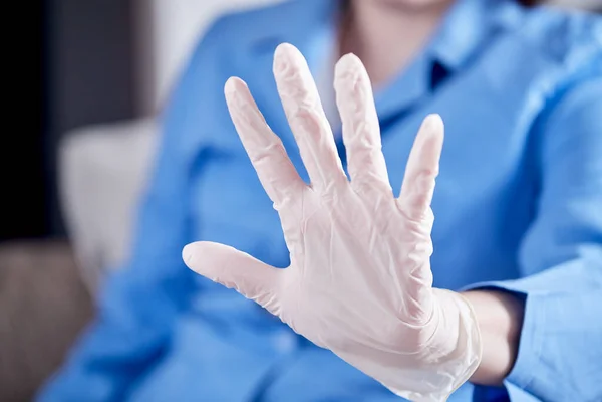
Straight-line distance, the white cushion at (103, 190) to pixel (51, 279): 0.27 meters.
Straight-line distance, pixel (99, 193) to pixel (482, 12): 0.94 meters.
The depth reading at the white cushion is 1.80 meters.
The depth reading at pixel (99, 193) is 1.81 meters.
